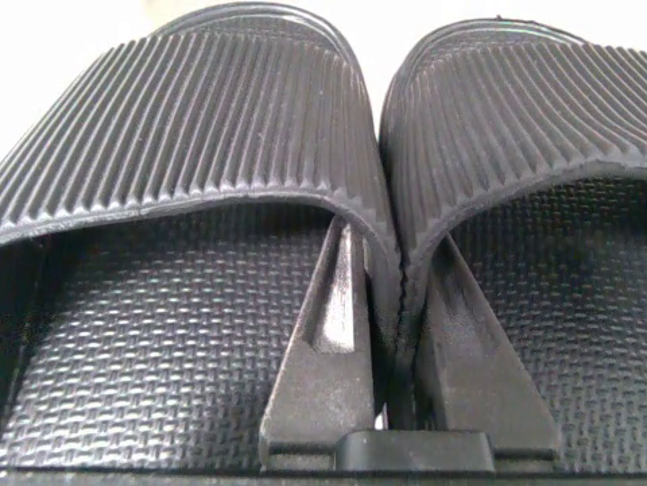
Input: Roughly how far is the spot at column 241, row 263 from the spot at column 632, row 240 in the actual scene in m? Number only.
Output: 0.112
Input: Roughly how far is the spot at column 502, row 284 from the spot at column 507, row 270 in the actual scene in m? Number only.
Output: 0.005
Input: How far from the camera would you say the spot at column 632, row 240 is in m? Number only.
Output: 0.123
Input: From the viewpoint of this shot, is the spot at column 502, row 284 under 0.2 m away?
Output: Yes.
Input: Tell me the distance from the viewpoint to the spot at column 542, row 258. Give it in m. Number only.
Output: 0.118
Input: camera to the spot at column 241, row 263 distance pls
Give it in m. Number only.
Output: 0.114
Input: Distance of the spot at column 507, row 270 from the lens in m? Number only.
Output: 0.117
